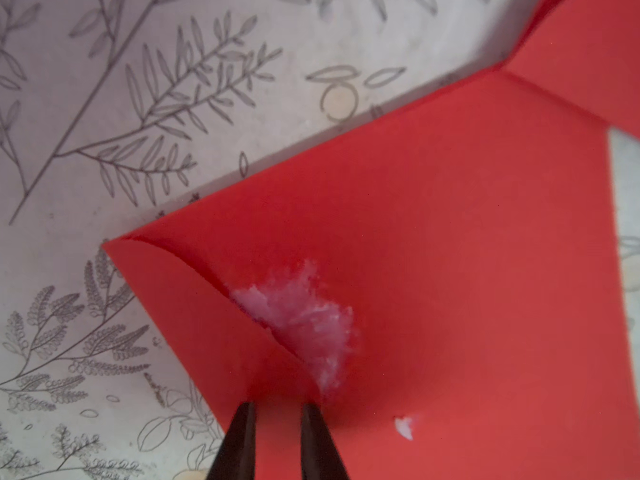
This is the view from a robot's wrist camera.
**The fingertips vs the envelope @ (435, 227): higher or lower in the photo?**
lower

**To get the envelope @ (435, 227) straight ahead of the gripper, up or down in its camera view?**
up

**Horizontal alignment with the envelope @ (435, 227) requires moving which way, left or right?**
right

